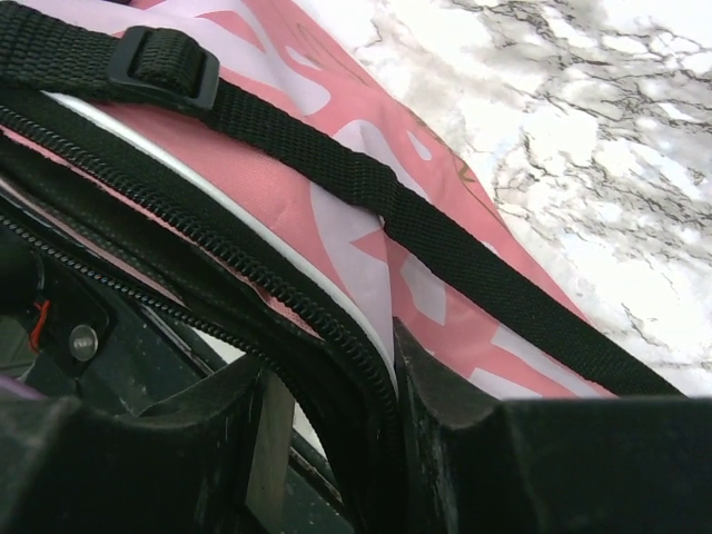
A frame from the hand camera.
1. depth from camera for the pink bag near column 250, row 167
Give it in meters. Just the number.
0.113
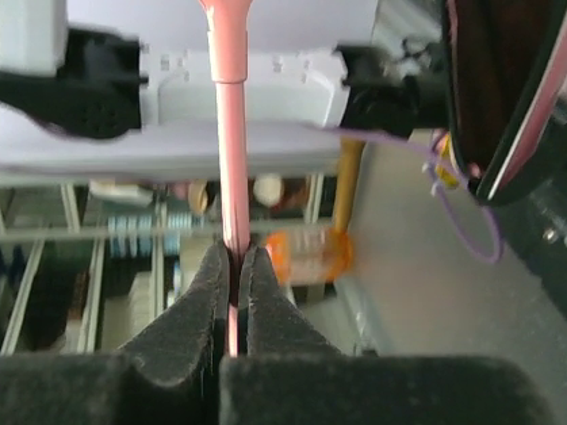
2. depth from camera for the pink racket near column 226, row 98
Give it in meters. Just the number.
0.127
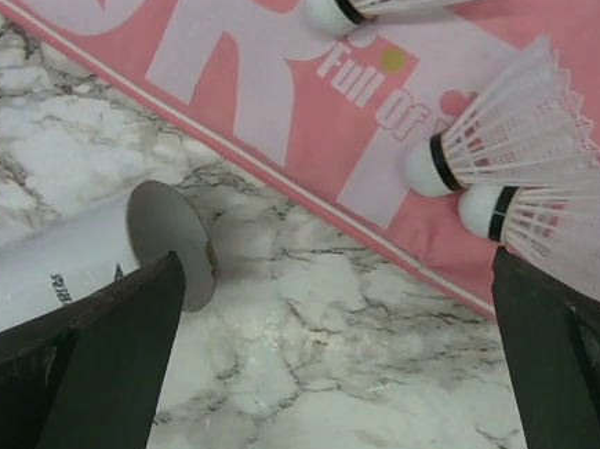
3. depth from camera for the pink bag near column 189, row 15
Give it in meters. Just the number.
0.265
